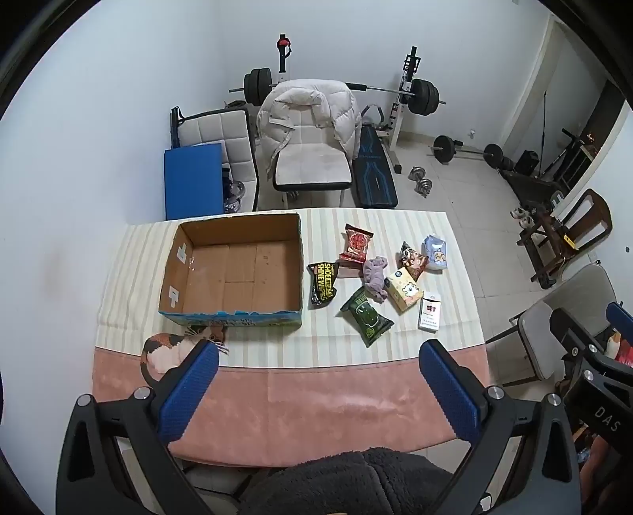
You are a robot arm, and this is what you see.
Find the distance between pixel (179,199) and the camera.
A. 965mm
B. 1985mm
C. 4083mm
A.
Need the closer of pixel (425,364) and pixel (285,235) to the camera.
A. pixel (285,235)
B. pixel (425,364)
B.
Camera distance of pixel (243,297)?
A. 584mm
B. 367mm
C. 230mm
A.
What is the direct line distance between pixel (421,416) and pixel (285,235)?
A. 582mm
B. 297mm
A.
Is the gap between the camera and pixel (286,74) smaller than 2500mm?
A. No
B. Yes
B.
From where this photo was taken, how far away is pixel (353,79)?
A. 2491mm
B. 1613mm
B.
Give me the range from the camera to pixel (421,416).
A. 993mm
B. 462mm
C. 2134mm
B.
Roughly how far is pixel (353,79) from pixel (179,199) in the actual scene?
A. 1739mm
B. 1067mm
A.
